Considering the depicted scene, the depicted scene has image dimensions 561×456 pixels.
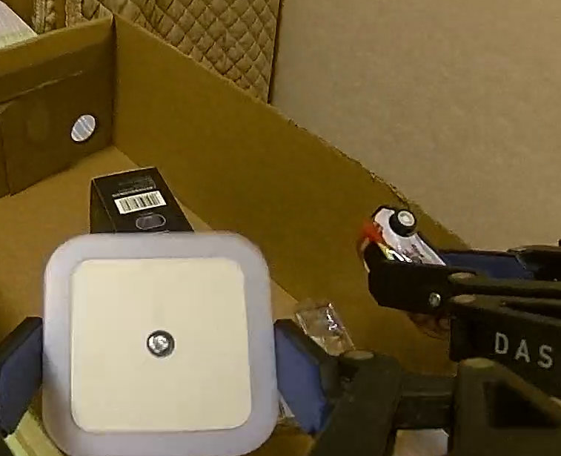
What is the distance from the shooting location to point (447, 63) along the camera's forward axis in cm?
74.4

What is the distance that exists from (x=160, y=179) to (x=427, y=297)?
0.653 ft

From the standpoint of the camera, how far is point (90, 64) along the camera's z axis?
0.392 m

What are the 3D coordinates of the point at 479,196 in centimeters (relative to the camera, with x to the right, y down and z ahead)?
(29.9, -4.3, 79.0)

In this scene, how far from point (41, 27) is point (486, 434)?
0.782 meters

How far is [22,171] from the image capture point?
39.9cm

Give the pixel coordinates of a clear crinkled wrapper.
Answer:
(322, 325)

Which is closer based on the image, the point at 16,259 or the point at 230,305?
the point at 230,305

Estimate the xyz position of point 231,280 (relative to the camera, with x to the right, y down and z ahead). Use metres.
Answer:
(-0.012, 0.013, 0.140)

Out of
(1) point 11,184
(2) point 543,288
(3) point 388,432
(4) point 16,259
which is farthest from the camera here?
(1) point 11,184

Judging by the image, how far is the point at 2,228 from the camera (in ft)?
1.247

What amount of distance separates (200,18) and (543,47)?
0.516m

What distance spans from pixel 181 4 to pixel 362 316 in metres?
0.613

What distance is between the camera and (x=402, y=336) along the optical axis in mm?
331

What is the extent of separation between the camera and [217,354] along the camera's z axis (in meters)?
0.133

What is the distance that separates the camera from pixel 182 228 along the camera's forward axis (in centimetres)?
31.3

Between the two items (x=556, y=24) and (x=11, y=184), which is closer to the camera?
(x=11, y=184)

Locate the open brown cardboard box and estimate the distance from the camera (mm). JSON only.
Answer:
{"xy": [250, 141], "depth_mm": 356}

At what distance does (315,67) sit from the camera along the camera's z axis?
0.939 metres
